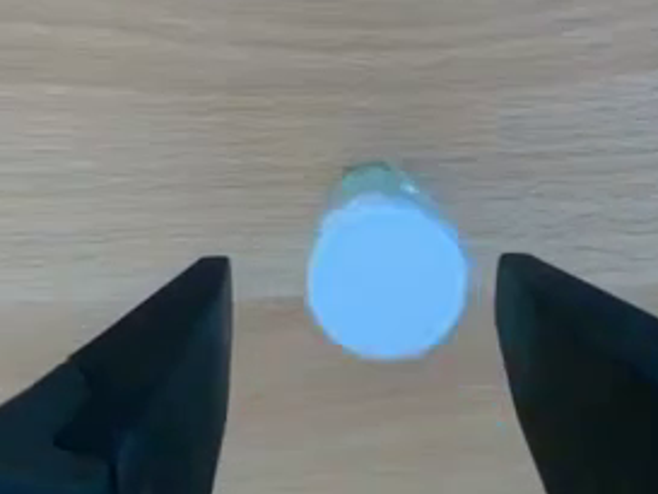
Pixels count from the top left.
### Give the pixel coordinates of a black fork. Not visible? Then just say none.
none

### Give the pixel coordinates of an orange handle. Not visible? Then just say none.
none

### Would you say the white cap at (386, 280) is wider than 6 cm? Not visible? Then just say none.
No

